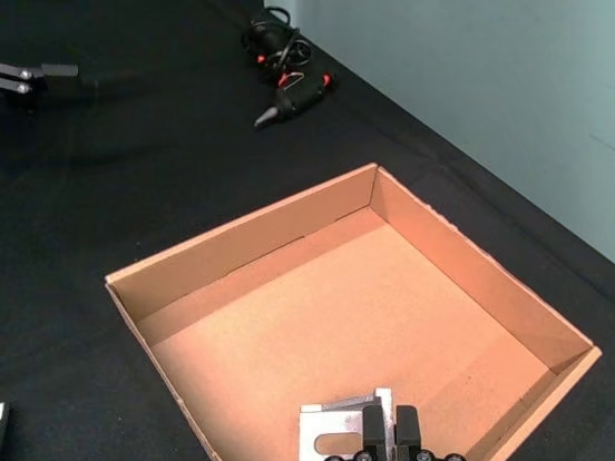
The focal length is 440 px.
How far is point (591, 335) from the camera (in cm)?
31.0
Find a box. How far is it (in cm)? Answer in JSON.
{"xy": [340, 292], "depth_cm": 29.9}
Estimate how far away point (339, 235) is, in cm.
33.3
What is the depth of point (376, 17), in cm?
81.3
